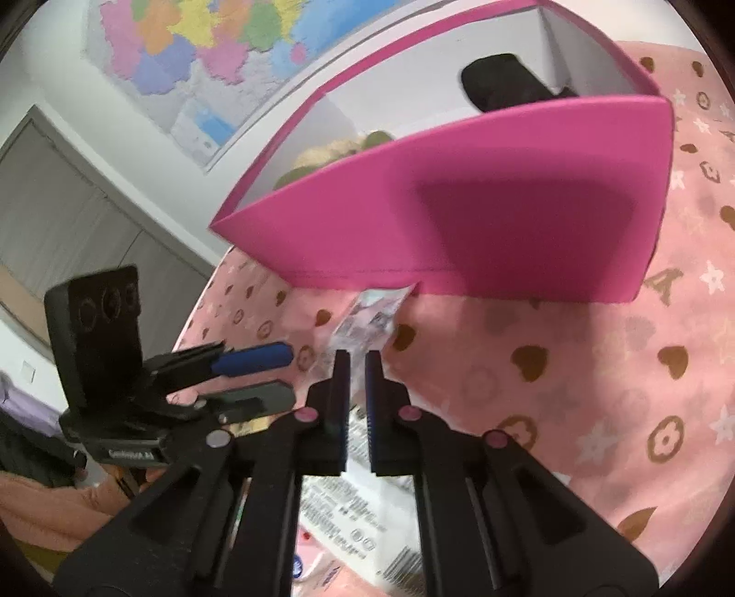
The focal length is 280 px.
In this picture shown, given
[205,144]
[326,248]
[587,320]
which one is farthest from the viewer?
[205,144]

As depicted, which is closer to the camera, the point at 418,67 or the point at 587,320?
the point at 587,320

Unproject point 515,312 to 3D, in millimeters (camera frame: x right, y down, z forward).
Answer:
(84, 13, 133)

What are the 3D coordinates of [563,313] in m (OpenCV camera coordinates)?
(0.104, 0.013, 0.114)

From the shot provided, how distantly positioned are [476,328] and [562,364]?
5.3 centimetres

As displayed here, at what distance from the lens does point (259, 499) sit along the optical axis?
1.74 inches

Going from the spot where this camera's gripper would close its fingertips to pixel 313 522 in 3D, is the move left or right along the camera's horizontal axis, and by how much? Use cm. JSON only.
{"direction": "left", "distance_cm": 2.3}

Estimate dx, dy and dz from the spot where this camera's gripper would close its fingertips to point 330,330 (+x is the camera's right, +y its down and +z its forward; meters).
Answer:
(-0.021, -0.005, 0.085)

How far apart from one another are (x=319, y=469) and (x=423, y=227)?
0.096 metres

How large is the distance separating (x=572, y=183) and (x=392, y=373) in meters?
0.136

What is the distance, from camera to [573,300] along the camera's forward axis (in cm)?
11.1

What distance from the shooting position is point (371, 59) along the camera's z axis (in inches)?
9.41

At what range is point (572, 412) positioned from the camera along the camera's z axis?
0.287 feet

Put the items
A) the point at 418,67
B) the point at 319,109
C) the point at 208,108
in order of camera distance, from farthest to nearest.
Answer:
the point at 208,108, the point at 319,109, the point at 418,67

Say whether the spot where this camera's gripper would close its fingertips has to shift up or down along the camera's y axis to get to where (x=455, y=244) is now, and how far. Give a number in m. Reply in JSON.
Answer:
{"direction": "up", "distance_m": 0.055}

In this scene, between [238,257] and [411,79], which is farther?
[238,257]

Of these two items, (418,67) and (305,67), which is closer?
(418,67)

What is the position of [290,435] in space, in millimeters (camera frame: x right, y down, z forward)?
(-18, 39, 66)

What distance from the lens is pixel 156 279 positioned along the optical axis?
1156 mm

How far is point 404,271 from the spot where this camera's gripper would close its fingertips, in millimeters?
60

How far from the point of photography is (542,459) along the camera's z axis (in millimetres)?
85

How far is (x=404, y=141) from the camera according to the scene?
0.251ft

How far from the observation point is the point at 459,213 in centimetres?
9.6

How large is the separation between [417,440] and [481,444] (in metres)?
0.018

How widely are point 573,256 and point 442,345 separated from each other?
0.086 meters

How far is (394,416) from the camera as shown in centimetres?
7.7

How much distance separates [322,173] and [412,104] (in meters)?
0.262
